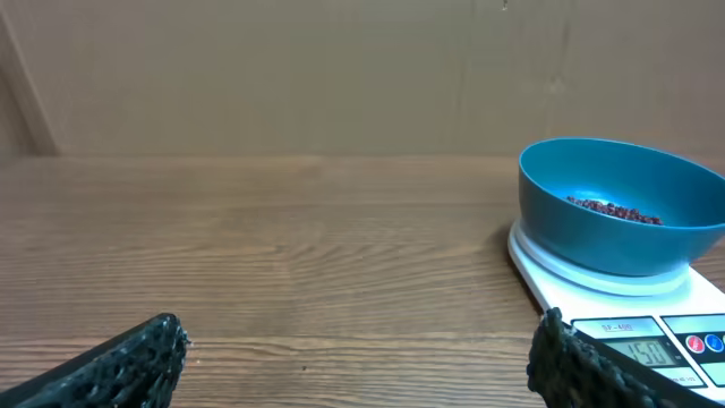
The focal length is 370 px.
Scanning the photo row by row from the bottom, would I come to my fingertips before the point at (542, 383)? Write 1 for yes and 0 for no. 0
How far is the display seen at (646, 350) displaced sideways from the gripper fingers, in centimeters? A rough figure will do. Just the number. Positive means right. +20
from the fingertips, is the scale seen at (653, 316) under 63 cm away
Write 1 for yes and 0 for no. 1
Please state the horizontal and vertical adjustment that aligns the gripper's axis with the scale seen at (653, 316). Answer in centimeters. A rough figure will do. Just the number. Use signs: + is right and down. +23, +13
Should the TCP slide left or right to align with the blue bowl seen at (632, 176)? right
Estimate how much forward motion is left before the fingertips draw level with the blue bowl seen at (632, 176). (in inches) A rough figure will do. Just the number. 11
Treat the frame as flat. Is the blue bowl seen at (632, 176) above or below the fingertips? above
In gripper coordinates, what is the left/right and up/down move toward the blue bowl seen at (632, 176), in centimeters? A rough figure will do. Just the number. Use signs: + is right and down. +28, +7
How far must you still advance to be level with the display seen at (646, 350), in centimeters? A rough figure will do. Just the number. 12
